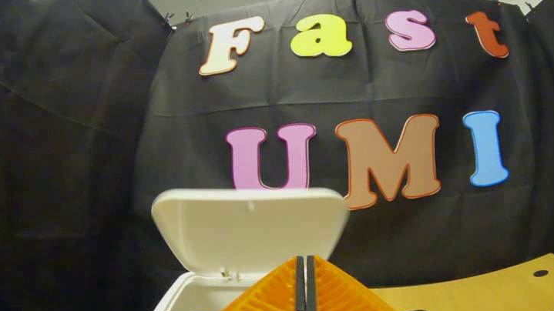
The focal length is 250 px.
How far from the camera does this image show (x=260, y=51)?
821 millimetres

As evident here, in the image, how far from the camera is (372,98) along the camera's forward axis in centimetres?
68.9

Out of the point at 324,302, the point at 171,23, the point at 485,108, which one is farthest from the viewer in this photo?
the point at 171,23

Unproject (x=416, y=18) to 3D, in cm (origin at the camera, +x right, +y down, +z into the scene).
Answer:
(50.2, -57.0, 65.4)

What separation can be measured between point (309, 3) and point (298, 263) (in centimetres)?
104.3

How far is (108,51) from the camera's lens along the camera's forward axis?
0.621 meters

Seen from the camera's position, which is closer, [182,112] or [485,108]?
[485,108]

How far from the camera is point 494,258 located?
49.7 cm

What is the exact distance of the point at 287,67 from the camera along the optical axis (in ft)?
2.563

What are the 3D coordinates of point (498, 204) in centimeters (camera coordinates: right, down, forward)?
(69.0, 20.0, 52.0)

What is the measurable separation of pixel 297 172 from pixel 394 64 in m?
0.514

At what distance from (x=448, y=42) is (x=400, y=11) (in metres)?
0.232

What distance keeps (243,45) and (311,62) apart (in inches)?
11.31

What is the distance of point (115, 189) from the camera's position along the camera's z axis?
742 millimetres

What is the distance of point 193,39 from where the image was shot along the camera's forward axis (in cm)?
92.1

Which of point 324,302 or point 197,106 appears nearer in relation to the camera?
point 324,302

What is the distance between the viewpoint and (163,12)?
2.934 feet

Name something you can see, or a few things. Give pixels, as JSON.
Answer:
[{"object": "lid", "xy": [249, 229]}]
